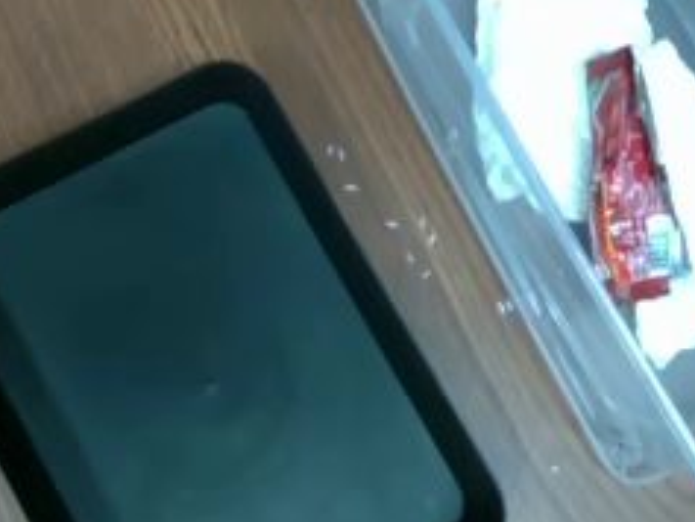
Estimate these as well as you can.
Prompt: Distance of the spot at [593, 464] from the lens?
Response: approx. 50.6 cm

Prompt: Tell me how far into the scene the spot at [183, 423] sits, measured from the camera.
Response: approx. 47.5 cm

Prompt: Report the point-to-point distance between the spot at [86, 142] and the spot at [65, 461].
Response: approx. 15.4 cm

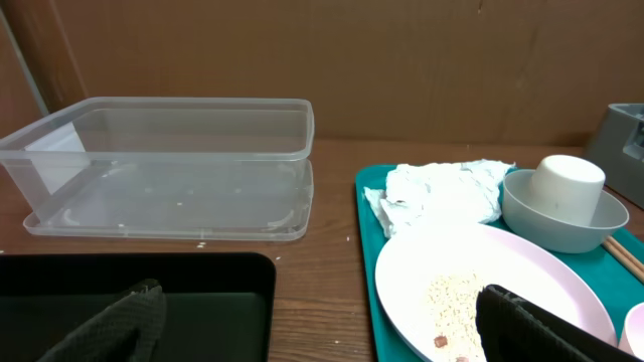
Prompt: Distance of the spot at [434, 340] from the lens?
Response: approx. 25.3 cm

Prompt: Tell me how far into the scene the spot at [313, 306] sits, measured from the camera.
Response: approx. 28.9 cm

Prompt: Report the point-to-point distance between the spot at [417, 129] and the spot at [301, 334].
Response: approx. 45.1 cm

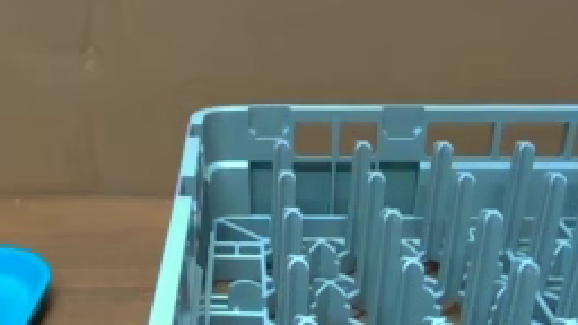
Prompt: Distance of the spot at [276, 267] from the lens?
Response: approx. 48.4 cm

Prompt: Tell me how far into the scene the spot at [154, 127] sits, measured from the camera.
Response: approx. 61.5 cm

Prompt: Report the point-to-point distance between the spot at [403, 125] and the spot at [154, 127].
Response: approx. 21.2 cm

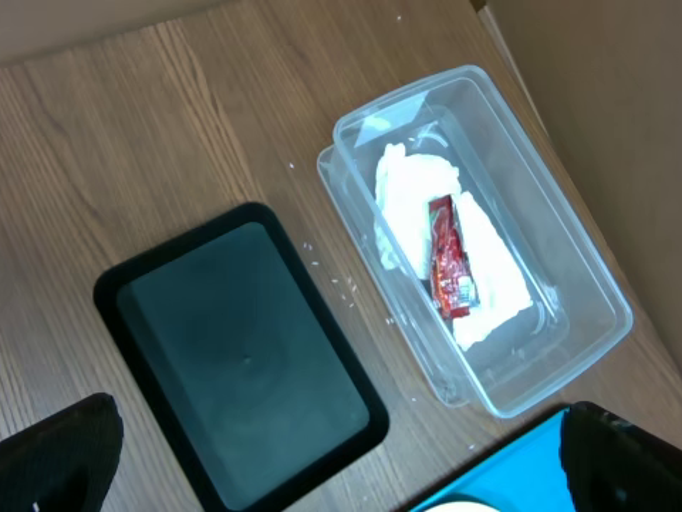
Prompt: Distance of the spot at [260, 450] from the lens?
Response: approx. 45.1 cm

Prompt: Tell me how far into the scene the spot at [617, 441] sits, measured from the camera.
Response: approx. 7.7 cm

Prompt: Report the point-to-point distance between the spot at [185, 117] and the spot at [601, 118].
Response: approx. 47.4 cm

